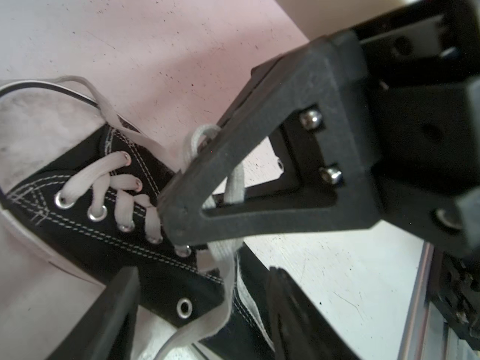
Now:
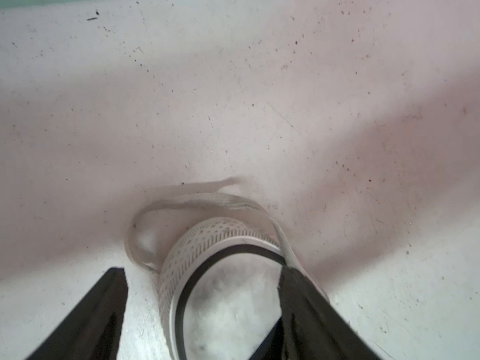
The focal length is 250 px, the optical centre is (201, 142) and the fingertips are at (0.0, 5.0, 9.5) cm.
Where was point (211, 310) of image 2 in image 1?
[12, 119]
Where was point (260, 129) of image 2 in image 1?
[84, 48]
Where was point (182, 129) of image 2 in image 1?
[1, 44]
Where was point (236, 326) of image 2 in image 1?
[41, 132]
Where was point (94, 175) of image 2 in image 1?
out of view
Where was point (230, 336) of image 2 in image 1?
[34, 139]
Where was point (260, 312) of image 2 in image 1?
[70, 126]
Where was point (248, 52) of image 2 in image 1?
[64, 0]
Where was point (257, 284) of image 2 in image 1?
[64, 108]
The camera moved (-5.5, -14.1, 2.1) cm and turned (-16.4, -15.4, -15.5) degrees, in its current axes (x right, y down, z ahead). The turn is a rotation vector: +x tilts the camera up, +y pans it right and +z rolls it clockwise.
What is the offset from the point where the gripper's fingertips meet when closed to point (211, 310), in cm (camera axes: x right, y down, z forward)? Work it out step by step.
Match in image 1: (12, 119)
Lens distortion: small
Without the rotation = (12, 119) rotated by (16.4, 15.4, 15.5) degrees = (110, 13)
Parallax in y = 13 - 310 = -297 px
Pixels from centre = 13 - 142 = -129 px
Depth = (focal length * move down - pixels from centre * move ahead) / parallax = (250 * (-14.1) - (-129) * 2.1) / (-297) = (-3525 - (-270.9)) / (-297) = -3254.1 / (-297) = 11.0 cm
Right of the camera ≈ 0.5 cm
Down from the camera ≈ 7.0 cm
From the fingertips = (right, down, depth) - fingertips = (0.5, 7.0, 11.0) - (0.0, 5.0, 9.5) = (0.5, 2.0, 1.5) cm
Between the fingers? no
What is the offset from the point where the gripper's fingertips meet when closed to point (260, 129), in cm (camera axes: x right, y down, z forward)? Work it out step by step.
Match in image 1: (84, 48)
Lens distortion: small
Without the rotation = (84, 48) rotated by (16.4, 15.4, 15.5) degrees = (186, -58)
Parallax in y = -58 - 129 = -187 px
Pixels from centre = -58 - 142 = -200 px
Depth = (focal length * move down - pixels from centre * move ahead) / parallax = (250 * (-14.1) - (-200) * 2.1) / (-187) = (-3525 - (-420)) / (-187) = -3105 / (-187) = 16.6 cm
Right of the camera = (x - centre x) * depth / focal length = (260 - 201) * 16.6 / 250 = 3.9 cm
Down from the camera = (y - centre y) * depth / focal length = (129 - 142) * 16.6 / 250 = -0.9 cm
From the fingertips = (right, down, depth) - fingertips = (3.9, -0.9, 16.6) - (0.0, 5.0, 9.5) = (3.9, -5.9, 7.1) cm
Between the fingers? no
